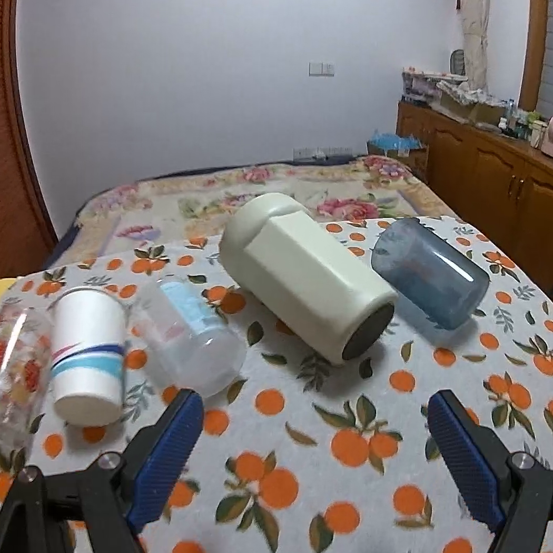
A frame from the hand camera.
Tell me the width of the cream faceted tumbler at (x=326, y=295) in the real world.
[1] 0.8 inches [2] 2.8 inches [3] 1.5 inches
[2] 2.8 inches
How much does the cream faceted tumbler at (x=326, y=295) measure along its longest side?
[1] 10.4 inches [2] 5.9 inches
[2] 5.9 inches
How far does the white paper cup at (x=89, y=321) sit from the cream faceted tumbler at (x=326, y=295)?
[1] 1.7 inches [2] 3.3 inches [3] 6.7 inches
[3] 6.7 inches
